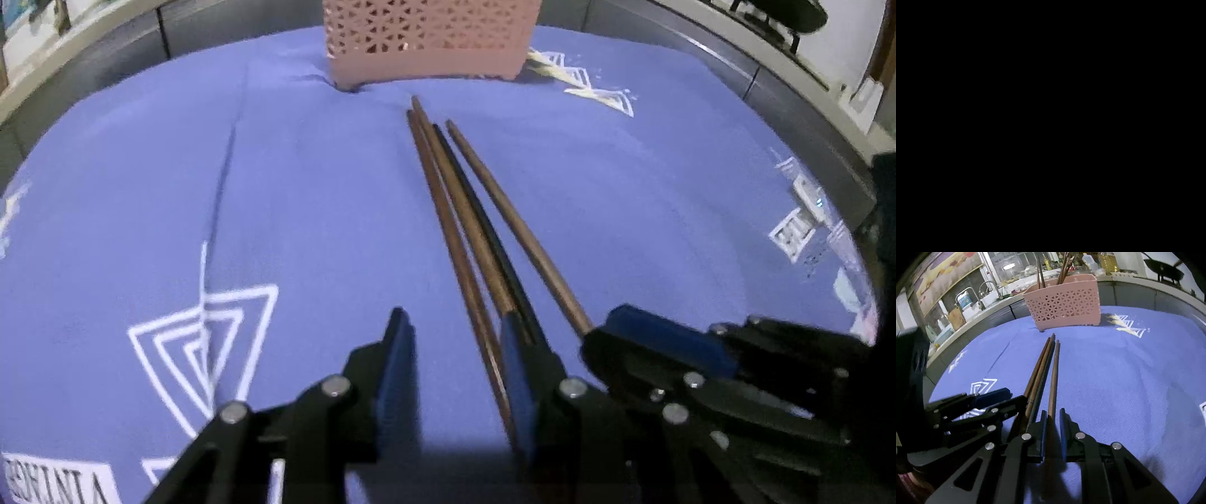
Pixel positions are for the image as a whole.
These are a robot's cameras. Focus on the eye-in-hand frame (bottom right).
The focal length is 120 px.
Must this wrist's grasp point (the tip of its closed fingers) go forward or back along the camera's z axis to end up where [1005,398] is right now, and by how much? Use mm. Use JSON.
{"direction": "forward", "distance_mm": 31}

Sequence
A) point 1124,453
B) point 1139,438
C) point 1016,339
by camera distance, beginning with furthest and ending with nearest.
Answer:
point 1016,339, point 1139,438, point 1124,453

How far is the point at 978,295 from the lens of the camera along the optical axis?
738 mm

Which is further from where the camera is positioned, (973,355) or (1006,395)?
(973,355)

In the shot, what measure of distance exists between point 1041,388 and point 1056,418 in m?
0.049

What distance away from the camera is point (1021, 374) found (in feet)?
0.631

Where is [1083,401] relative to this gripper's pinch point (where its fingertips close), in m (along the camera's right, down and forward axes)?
(0.035, -0.018, 0.003)

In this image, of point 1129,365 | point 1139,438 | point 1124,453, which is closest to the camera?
point 1124,453

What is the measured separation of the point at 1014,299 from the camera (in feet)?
1.866

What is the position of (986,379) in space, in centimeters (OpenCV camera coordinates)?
(-13.4, -1.2, 22.0)

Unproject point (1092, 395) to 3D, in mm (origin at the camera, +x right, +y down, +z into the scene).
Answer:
(48, 12, 132)

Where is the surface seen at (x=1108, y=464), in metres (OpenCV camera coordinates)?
(0.036, 0.050, 0.056)

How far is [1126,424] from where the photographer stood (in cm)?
10.0

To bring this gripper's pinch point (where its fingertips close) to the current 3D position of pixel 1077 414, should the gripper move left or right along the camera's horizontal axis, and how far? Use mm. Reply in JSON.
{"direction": "right", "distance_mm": 26}

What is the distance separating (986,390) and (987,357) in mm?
131

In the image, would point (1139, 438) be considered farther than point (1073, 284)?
No

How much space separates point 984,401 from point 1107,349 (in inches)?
7.77

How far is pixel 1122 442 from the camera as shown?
0.091 m

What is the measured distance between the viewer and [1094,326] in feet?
0.735

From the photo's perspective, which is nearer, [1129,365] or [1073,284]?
[1129,365]

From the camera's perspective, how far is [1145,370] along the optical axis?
0.126 metres

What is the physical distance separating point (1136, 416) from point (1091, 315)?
0.214 metres

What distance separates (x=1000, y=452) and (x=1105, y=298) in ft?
3.220

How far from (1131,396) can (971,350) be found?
0.539 metres

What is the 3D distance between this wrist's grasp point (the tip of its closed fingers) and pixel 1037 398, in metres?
0.035

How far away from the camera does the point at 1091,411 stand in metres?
0.122

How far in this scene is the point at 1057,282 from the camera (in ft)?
0.698
